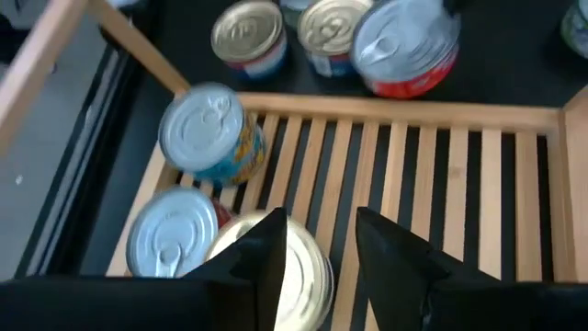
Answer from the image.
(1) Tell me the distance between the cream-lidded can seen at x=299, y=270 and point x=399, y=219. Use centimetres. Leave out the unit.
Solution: 10.4
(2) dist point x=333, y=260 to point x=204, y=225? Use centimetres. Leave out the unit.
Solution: 11.7
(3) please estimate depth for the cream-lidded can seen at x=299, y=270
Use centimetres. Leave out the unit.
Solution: 22.4
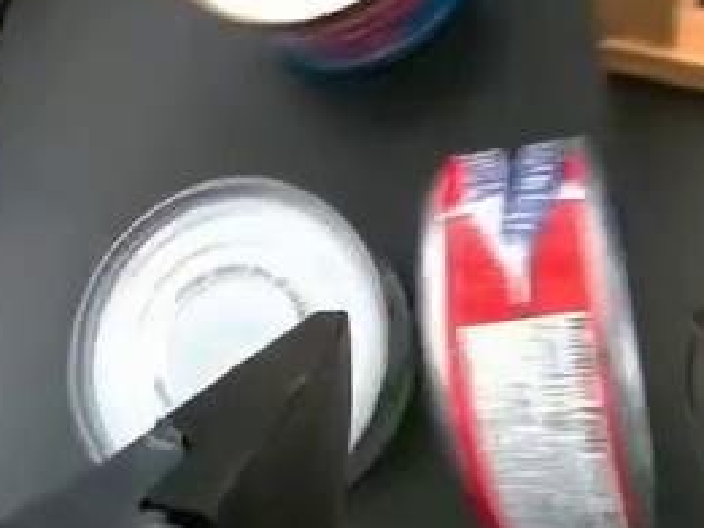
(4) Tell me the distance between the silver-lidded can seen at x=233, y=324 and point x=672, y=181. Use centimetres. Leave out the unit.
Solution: 12.4
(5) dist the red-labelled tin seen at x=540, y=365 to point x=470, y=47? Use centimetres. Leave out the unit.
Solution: 14.0
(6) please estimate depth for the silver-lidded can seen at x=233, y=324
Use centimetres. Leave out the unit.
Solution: 22.6
